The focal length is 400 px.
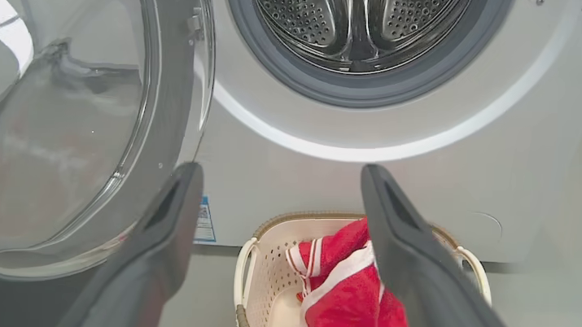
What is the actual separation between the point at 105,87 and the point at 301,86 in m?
0.267

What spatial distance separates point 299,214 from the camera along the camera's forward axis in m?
0.580

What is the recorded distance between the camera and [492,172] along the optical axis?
545 millimetres

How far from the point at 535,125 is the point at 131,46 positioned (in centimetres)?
47.5

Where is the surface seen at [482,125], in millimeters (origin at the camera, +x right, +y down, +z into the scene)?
(244, -47, 504)

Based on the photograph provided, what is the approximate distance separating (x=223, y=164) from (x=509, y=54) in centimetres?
39.7

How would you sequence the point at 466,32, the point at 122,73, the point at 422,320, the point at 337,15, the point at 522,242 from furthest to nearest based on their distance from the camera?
the point at 337,15 → the point at 522,242 → the point at 466,32 → the point at 122,73 → the point at 422,320

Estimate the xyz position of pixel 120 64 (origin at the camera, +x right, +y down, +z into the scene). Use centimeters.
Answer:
(-13.6, -7.8, 31.3)

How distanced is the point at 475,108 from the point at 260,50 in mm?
285

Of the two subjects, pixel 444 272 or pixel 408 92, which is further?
pixel 408 92

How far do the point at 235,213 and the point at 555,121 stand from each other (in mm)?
461

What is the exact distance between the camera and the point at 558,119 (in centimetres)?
49.0

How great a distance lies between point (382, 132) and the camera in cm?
54.2

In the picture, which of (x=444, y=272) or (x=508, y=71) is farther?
(x=508, y=71)

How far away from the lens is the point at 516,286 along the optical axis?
656mm

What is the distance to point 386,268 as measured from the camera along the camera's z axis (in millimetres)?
85

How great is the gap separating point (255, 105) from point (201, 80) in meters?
0.207

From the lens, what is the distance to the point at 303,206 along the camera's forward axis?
611 millimetres

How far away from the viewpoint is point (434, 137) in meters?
0.536

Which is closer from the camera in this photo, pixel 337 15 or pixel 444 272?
pixel 444 272

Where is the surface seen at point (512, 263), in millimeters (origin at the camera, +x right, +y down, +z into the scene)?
(379, 173, 688)

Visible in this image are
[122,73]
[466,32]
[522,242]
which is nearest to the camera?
[122,73]

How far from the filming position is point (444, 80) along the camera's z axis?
1.608 ft
